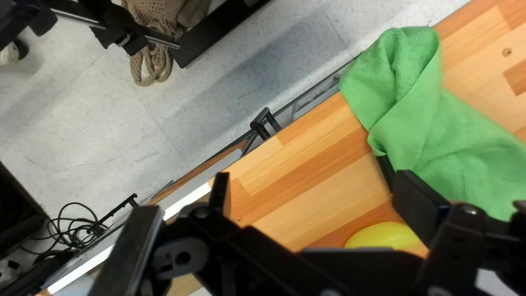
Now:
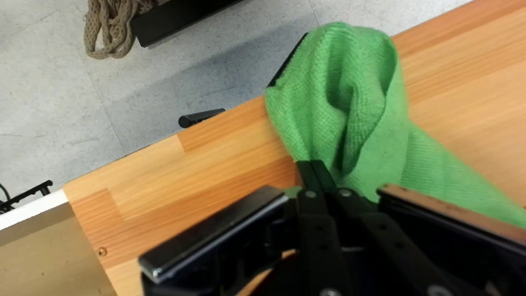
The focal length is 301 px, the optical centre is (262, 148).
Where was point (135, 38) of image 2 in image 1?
[174, 62]
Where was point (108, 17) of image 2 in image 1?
[149, 50]
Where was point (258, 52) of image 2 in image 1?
[279, 51]
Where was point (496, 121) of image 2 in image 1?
[477, 87]
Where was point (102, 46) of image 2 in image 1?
[147, 74]
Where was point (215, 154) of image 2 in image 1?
[302, 143]
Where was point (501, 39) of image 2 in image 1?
[471, 38]
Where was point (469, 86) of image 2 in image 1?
[456, 69]
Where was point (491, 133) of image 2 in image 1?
[475, 95]
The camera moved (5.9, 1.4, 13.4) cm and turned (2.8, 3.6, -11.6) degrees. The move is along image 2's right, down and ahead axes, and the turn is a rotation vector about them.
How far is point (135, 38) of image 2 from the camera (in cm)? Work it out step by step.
Match in image 1: (174, 62)
Lens distortion: small
Without the rotation = (174, 62) rotated by (-2.8, -3.6, 11.6) degrees = (172, 58)
Shift in x = 172 - 135 = 37 px
Pixels from centre = 172 - 262 = -90 px
Depth = (focal length × move right - pixels from centre × move ahead) / shift = (301 × 5.9 - (-90) × 13.4) / 37 = (1775.9 - (-1206)) / 37 = 2981.9 / 37 = 80.6 cm
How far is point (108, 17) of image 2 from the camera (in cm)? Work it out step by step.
Match in image 1: (149, 50)
Lens distortion: small
Without the rotation = (149, 50) rotated by (-2.8, -3.6, 11.6) degrees = (150, 41)
Shift in x = 150 - 108 = 42 px
Pixels from centre = 150 - 262 = -112 px
Depth = (focal length × move right - pixels from centre × move ahead) / shift = (301 × 5.9 - (-112) × 13.4) / 42 = (1775.9 - (-1500.8)) / 42 = 3276.7 / 42 = 78.0 cm
